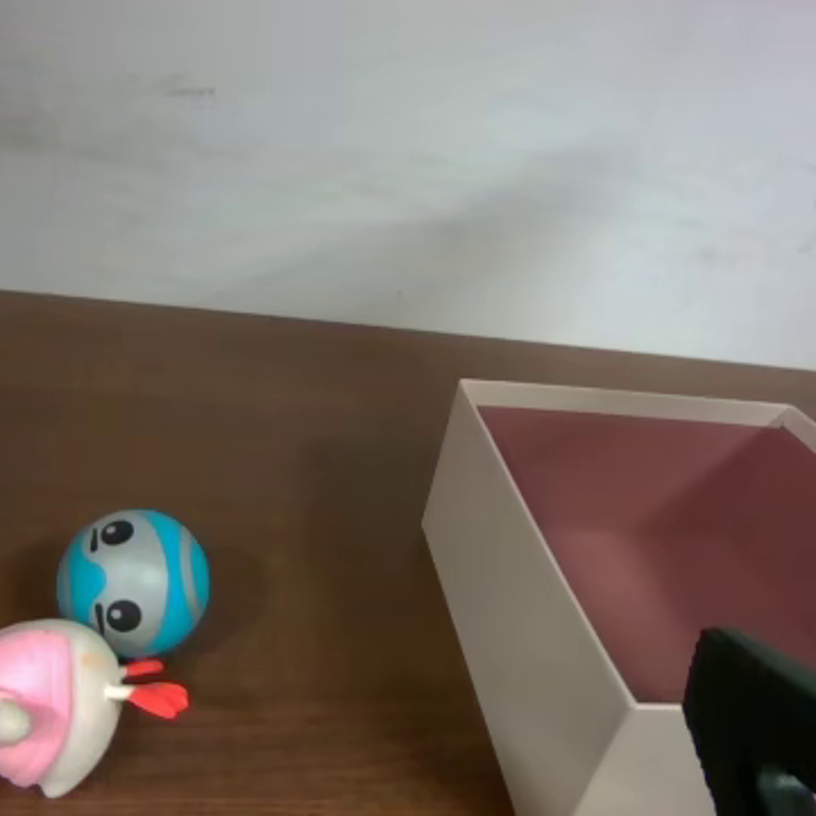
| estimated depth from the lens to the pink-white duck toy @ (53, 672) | 0.23 metres. |
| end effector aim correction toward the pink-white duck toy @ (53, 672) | Left by 0.09 metres and down by 0.11 metres. |
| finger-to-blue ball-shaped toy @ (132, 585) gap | 0.19 metres. |
